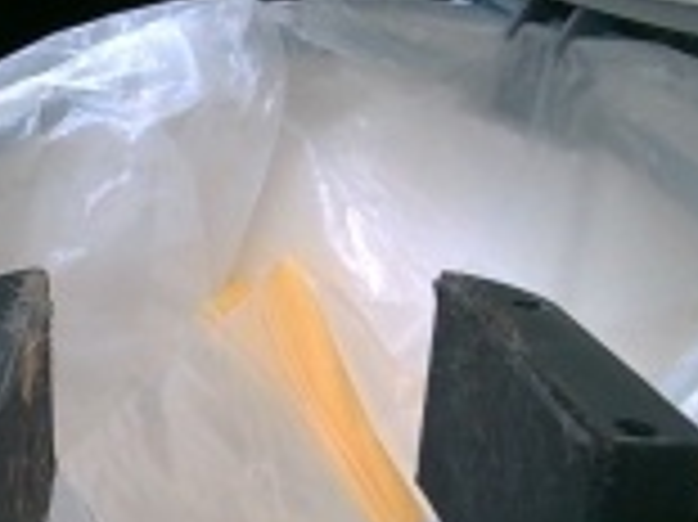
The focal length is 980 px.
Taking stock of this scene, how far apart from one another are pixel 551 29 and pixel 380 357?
0.11m

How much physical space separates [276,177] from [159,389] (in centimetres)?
7.6

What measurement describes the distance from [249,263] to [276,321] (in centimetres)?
2.1

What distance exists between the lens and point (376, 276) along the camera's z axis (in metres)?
0.31

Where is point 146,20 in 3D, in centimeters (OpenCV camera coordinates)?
(-5.9, -6.9, 28.0)

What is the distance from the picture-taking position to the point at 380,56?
285mm

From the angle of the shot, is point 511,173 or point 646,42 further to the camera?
point 511,173

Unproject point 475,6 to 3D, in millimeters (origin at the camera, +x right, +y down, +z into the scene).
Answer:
(32, -68, 279)

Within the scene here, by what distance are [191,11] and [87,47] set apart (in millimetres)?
33

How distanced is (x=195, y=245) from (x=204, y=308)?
24 millimetres

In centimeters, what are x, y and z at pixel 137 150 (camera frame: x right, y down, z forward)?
(-5.9, -3.1, 26.9)

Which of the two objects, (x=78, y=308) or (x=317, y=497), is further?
(x=317, y=497)

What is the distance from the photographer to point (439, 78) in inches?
10.93

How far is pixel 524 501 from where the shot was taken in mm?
88

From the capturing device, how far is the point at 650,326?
9.82 inches

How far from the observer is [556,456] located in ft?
0.27

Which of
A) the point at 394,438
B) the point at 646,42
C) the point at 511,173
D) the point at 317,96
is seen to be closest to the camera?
the point at 646,42

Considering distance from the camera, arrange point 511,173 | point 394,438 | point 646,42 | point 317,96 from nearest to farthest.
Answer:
point 646,42 < point 511,173 < point 317,96 < point 394,438

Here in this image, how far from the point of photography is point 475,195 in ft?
0.92

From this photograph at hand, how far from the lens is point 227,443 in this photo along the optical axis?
308mm

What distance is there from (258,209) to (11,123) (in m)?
0.08

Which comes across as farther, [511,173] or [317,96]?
[317,96]

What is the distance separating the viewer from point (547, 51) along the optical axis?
0.26m
